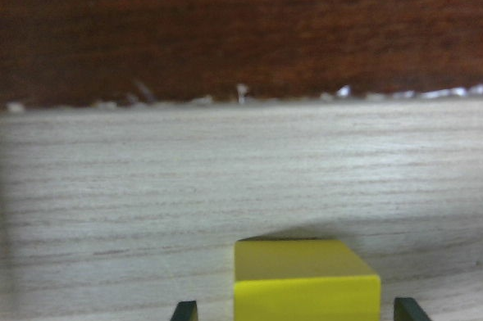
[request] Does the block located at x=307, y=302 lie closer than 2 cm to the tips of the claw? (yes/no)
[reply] no
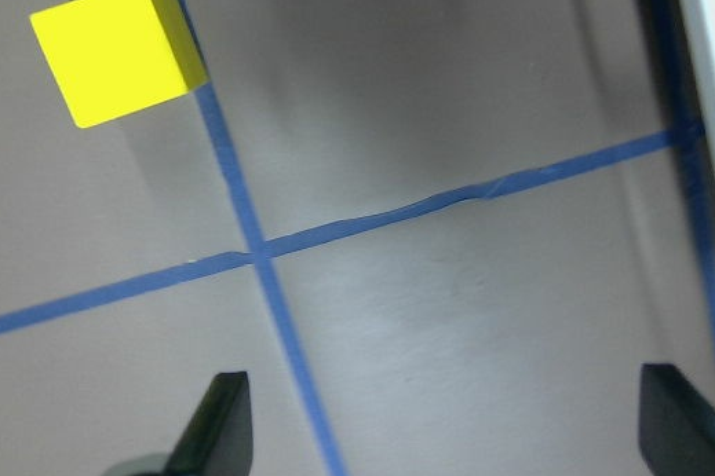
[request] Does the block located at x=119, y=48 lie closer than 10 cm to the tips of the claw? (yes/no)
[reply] no
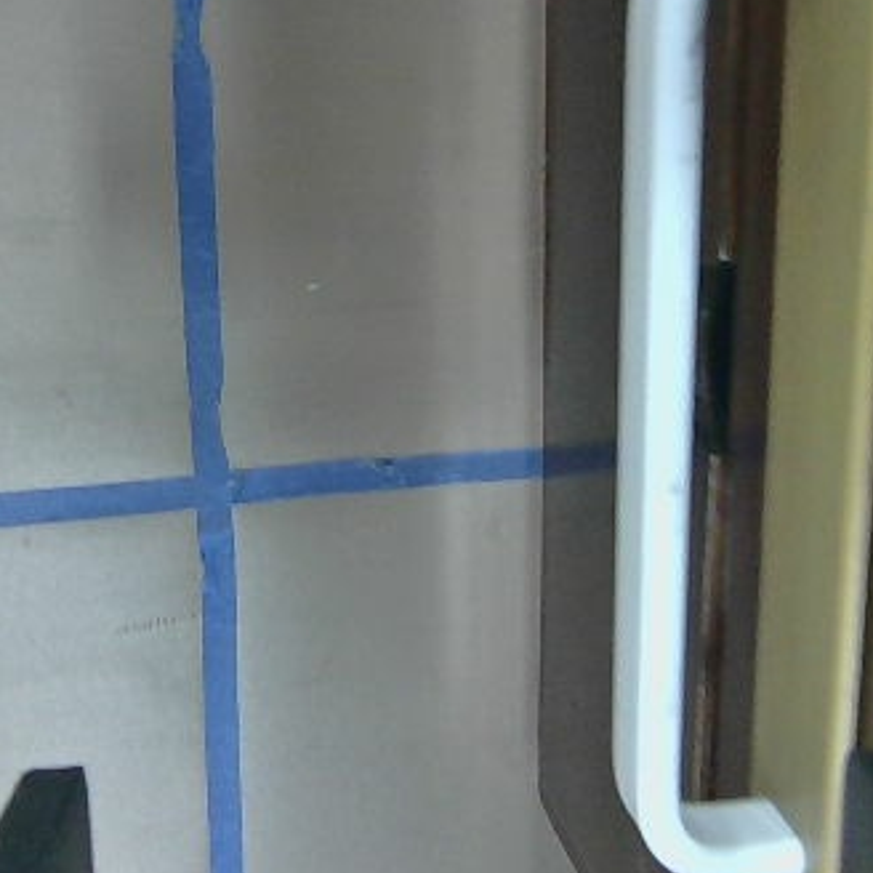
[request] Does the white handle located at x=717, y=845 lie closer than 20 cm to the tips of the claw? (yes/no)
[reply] yes
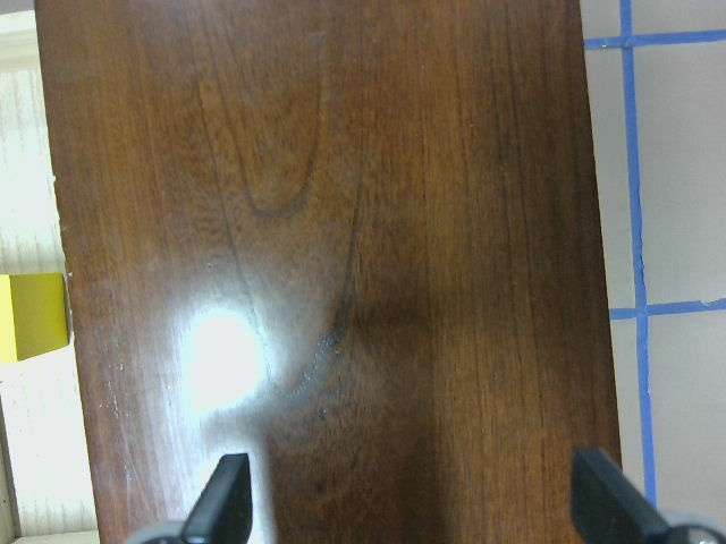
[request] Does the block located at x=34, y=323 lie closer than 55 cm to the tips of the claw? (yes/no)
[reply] yes
